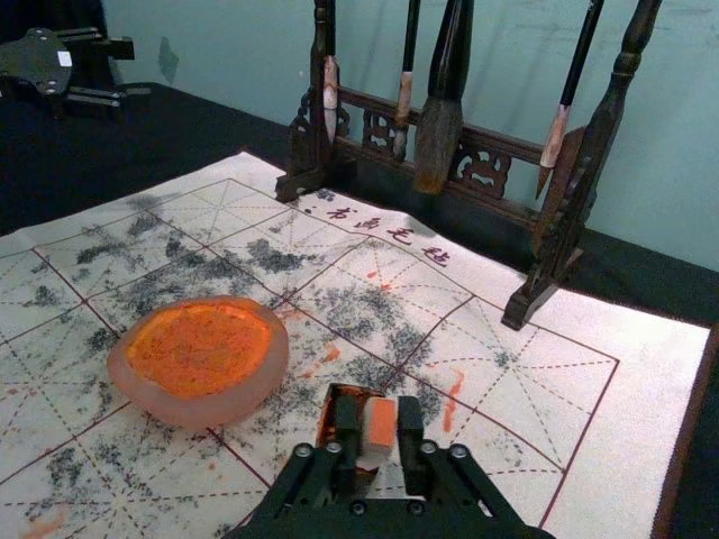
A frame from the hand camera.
How far off is pixel column 510, row 487 from whoever took this picture (centimetres)? Round it.
21
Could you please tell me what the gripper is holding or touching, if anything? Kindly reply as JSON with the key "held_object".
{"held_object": "a small block with an orange end"}
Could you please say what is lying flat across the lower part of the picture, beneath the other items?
It is a white calligraphy mat printed with a grid of dark red lines and marked with ink stains.
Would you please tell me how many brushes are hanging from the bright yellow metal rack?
The rack is actually dark brown and looks wooden rather than bright yellow metal, and four brushes can be seen hanging from it.
Of the block at column 378, row 427 and pixel column 66, row 519, which sits deeper in the scene?
pixel column 66, row 519
Which is closer to the camera if you compare pixel column 502, row 458 and pixel column 387, row 206?
pixel column 502, row 458
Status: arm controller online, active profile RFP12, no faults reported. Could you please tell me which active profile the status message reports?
The active profile reported is RFP12.
